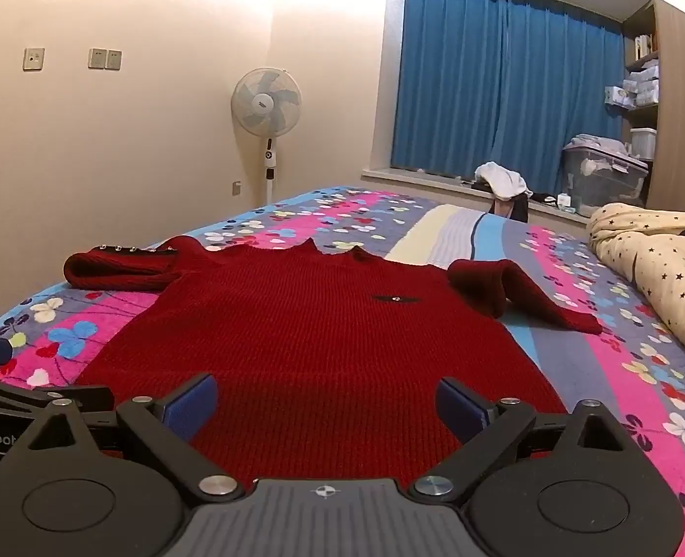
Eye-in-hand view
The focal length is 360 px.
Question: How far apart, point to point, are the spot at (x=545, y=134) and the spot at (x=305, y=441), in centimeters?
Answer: roughly 291.5 centimeters

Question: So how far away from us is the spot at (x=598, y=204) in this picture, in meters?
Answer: Maybe 1.948 meters.

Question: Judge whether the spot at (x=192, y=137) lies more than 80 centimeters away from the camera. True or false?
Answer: True

